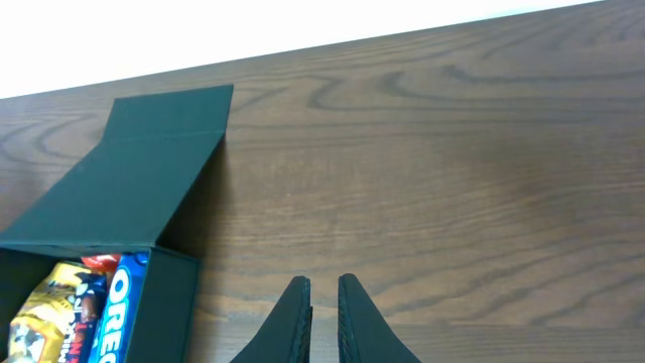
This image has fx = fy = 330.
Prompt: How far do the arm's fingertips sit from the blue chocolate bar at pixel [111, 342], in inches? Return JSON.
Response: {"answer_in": 10.7}

